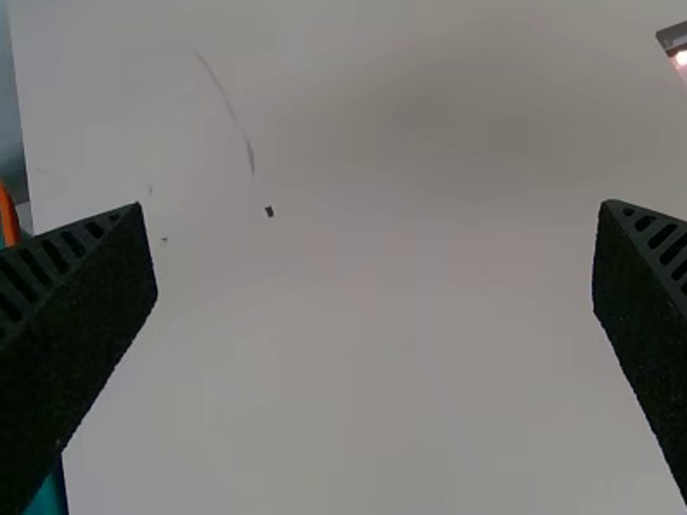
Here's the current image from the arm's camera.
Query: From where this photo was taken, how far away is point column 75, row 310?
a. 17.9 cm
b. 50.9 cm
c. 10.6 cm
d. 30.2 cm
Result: c
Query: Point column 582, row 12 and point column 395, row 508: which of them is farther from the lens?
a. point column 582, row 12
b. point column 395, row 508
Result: a
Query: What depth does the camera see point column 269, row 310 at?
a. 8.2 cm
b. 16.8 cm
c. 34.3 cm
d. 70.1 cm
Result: c
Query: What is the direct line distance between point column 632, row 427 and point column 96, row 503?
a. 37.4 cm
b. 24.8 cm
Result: b
